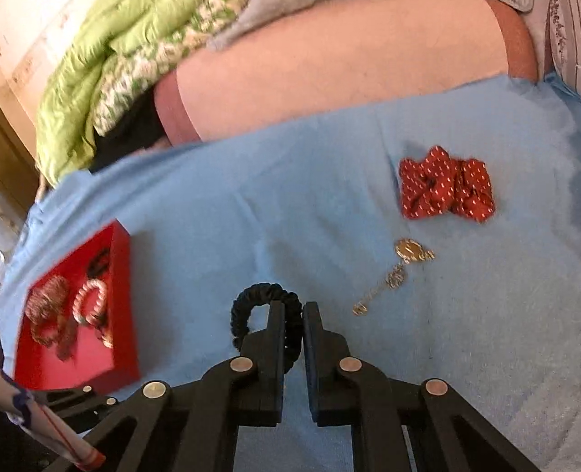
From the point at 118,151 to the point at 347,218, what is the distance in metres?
0.609

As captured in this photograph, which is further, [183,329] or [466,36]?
[466,36]

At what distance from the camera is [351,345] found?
18.3 centimetres

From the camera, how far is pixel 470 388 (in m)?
0.131

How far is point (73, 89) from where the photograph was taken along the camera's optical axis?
47.2 centimetres

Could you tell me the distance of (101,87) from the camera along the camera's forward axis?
50.8 centimetres

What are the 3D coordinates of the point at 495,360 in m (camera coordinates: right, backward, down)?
(0.136, -0.134, 0.082)

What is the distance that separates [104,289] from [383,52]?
1.816 feet

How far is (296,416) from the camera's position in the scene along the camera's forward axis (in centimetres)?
15.8

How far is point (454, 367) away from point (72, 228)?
64.1 cm

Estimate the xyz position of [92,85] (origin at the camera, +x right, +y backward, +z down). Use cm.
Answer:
(-49.8, -49.3, -37.7)

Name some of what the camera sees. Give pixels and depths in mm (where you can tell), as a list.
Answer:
- oval pendant [399,273]: 206 mm
- black coiled hair tie [249,300]

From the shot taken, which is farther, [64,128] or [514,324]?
[64,128]

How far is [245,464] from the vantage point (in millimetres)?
141

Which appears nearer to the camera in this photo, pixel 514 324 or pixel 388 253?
pixel 514 324

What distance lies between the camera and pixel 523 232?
0.592 feet

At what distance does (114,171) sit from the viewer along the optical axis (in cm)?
50.6

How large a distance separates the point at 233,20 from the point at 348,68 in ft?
0.760
